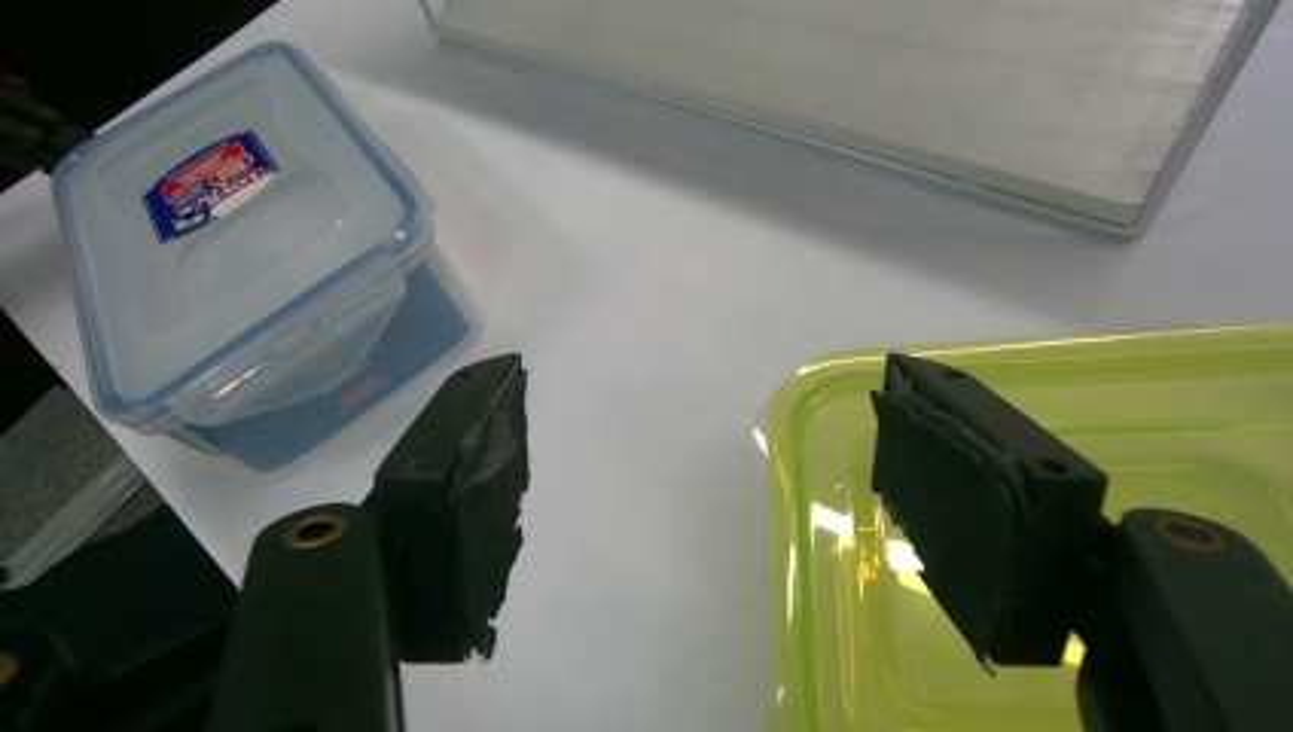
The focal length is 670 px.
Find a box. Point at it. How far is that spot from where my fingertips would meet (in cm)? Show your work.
Where the fingertips would meet: pixel (697, 404), depth ≈ 11.2 cm
Box: pixel (272, 306), depth ≈ 21.6 cm
Forward = object depth − fingertip depth = 21.6 − 11.2 = 10.4 cm
Right of the fingertips ≈ -13.1 cm
Down from the fingertips ≈ -2.6 cm
Distance = √(forward² + right² + down²) = √(10.4² + (-13.1)² + (-2.6)²) = 16.9 cm
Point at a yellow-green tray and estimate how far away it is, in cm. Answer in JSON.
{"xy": [1169, 404], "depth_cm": 17.1}
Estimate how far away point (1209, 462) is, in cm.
19.8
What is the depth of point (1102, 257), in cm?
23.8
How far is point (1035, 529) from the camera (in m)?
0.069
